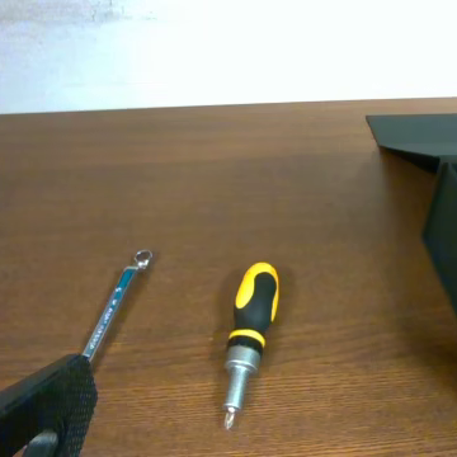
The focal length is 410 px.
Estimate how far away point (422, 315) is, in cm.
31.1
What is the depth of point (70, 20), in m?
0.50
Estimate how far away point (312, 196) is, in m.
0.42
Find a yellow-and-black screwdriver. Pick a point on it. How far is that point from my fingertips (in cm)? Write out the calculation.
Where the fingertips would meet: at (285, 375), depth ≈ 9.5 cm
Yellow-and-black screwdriver: at (257, 297), depth ≈ 28.6 cm
Forward = object depth − fingertip depth = 28.6 − 9.5 = 19.1 cm
Right of the fingertips ≈ -2.2 cm
Down from the fingertips ≈ 1.4 cm
Distance = √(forward² + right² + down²) = √(19.1² + (-2.2)² + 1.4²) = 19.3 cm
